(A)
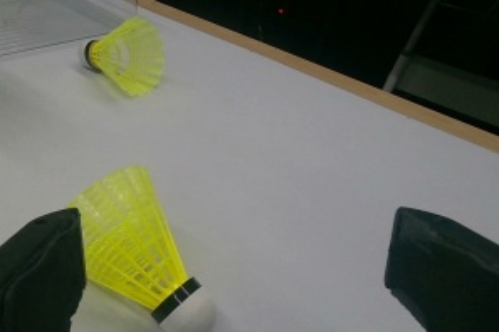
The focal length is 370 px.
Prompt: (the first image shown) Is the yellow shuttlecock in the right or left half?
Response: left

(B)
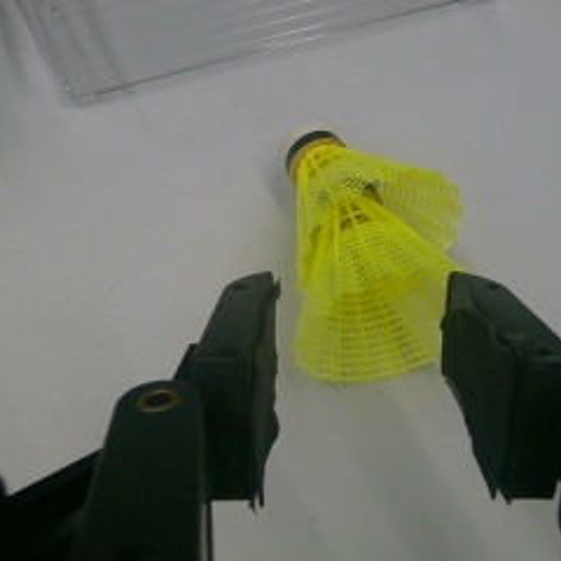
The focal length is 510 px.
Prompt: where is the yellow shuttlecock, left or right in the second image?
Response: right

